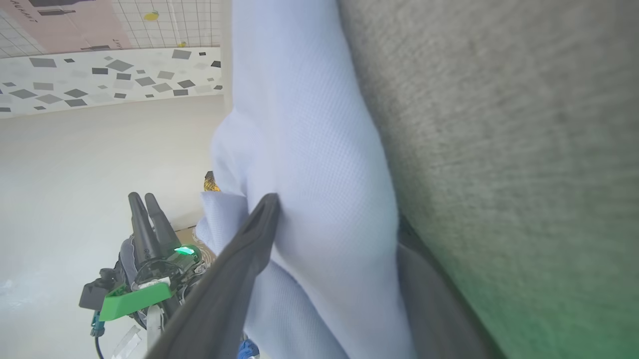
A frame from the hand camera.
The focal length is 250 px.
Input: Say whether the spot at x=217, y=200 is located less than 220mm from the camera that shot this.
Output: Yes
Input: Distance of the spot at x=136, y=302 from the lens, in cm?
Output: About 25.5cm
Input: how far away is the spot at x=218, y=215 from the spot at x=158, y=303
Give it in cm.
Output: About 21.1cm
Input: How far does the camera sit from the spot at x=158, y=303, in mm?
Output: About 272mm
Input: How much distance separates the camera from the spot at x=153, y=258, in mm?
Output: About 295mm
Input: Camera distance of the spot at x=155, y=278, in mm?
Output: About 285mm
